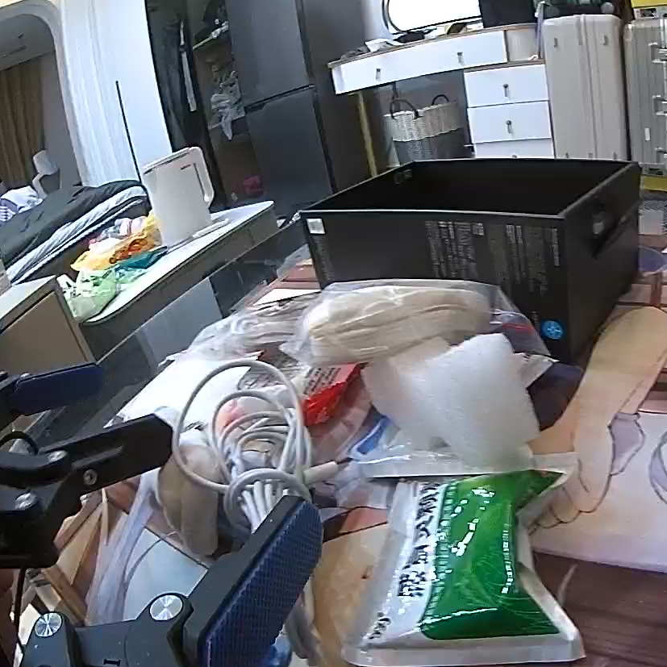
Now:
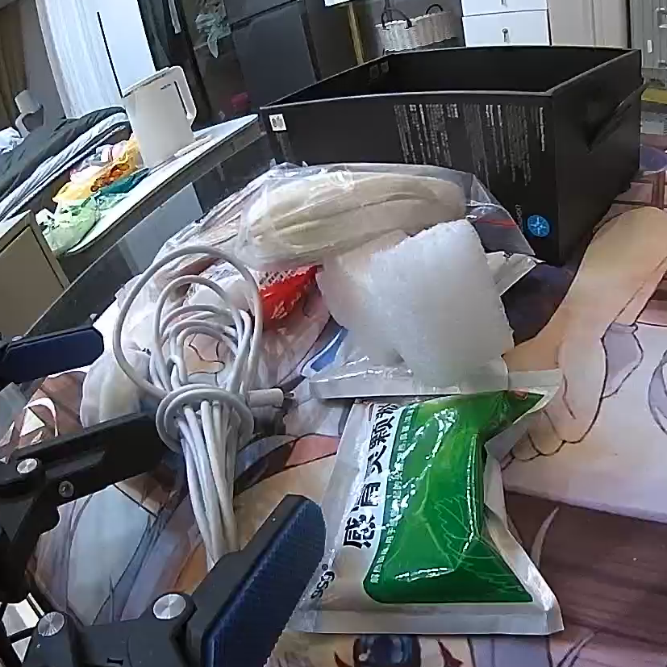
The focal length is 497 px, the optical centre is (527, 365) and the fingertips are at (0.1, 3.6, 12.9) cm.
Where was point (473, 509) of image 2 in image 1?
[510, 564]
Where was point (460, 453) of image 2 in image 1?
[498, 520]
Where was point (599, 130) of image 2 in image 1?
[604, 241]
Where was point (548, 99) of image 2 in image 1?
[560, 221]
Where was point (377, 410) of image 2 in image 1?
[421, 487]
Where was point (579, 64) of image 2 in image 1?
[585, 180]
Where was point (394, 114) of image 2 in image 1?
[425, 229]
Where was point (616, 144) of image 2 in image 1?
[618, 250]
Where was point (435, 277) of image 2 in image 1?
[480, 379]
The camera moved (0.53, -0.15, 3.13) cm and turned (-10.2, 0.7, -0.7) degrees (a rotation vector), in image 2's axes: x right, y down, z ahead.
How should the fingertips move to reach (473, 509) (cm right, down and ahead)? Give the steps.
Match in image 1: (510, 564)
Lens distortion: too large to triangulate
Depth by eye ≈ 10.8 cm
Right of the camera ≈ -1.2 cm
Down from the camera ≈ 3.3 cm
Offset = (right, down, depth) − fingertips = (-1.2, 3.3, 10.8) − (0.1, 3.6, 12.9) = (-1.3, -0.3, -2.1) cm
Would the fingertips close on that exact spot? yes
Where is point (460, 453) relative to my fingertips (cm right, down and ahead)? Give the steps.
Match in image 1: (498, 520)
Lens distortion: small
With the camera's turn undone = (498, 520) rotated by (10.2, -0.7, 0.7) degrees = (492, 427)
Disparity in x = 492 − 460 = 32 px
Pixels from centre = 492 − 527 = -35 px
Depth = (focal length × move right − pixels from centre × move ahead) / disparity = (497 × 0.53 − (-35) × 3.13) / 32 = (263.41 − (-109.55)) / 32 = 372.96 / 32 = 11.7 cm
Right of the camera = (x − centre x) × depth / focal length = (460 − 527) × 11.7 / 497 = -1.6 cm
Down from the camera = (y − centre y) × depth / focal length = (453 − 365) × 11.7 / 497 = 2.1 cm
Offset = (right, down, depth) − fingertips = (-1.6, 2.1, 11.7) − (0.1, 3.6, 12.9) = (-1.7, -1.5, -1.2) cm
Would the fingertips close on that exact spot? maybe
